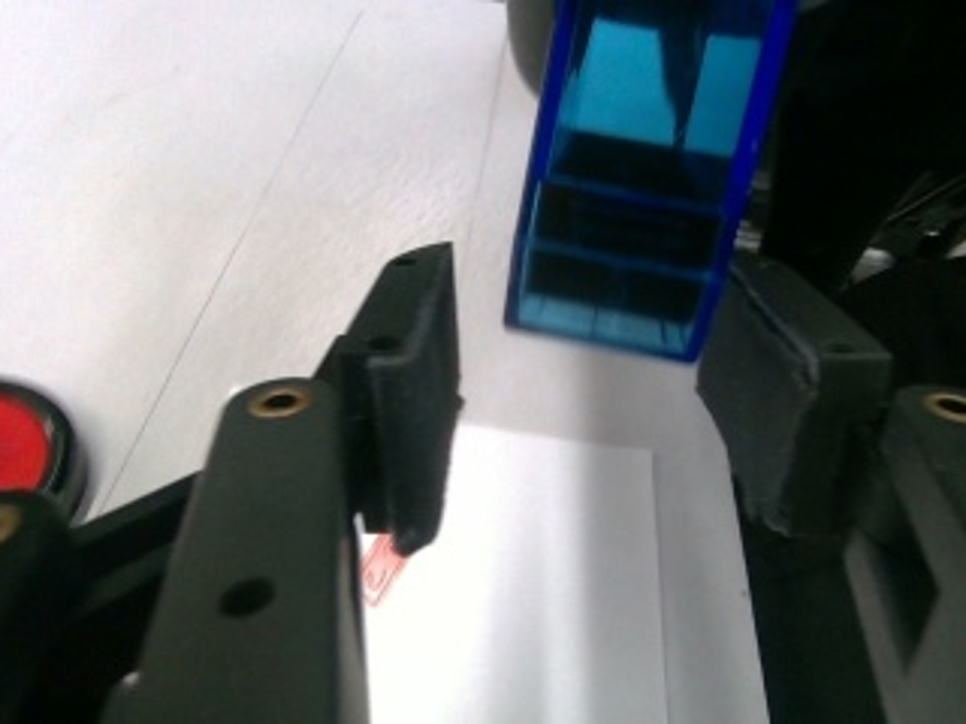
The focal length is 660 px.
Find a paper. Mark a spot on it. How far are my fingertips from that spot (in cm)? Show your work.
Where the fingertips would meet: at (566, 334), depth ~ 10.8 cm
Paper: at (511, 622), depth ~ 19.2 cm
Ahead = object depth - fingertip depth = 19.2 - 10.8 = 8.4 cm
Right of the fingertips ~ -1.2 cm
Down from the fingertips ~ 8.1 cm
Straight-line distance = sqrt(ahead**2 + right**2 + down**2) = sqrt(8.4**2 + (-1.2)**2 + 8.1**2) = 11.7 cm
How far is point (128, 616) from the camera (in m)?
0.069
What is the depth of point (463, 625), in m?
0.189
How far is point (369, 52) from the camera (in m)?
0.377
